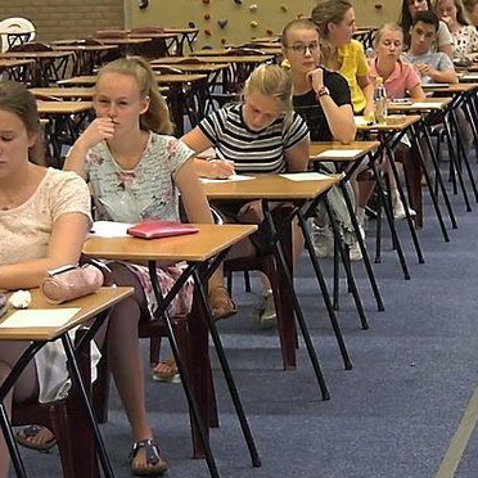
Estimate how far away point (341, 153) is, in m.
6.617
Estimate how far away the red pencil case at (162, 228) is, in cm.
463.7
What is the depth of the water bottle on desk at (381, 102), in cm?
796.5
